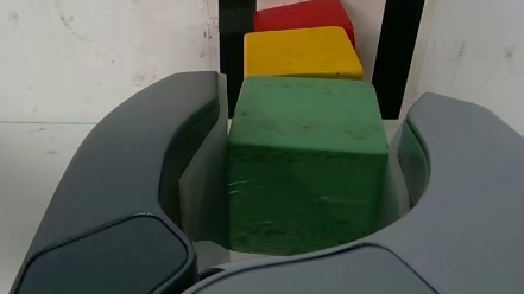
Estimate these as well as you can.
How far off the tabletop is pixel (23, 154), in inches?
About 0.0 inches.

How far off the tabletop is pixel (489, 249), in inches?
About 6.9 inches.

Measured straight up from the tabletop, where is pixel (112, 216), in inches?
About 6.5 inches.

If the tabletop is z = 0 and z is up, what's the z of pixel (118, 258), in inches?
About 6.8 inches.

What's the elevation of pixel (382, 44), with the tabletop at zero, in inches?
About 0.0 inches.

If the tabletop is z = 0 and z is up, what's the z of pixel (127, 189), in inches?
About 6.3 inches.

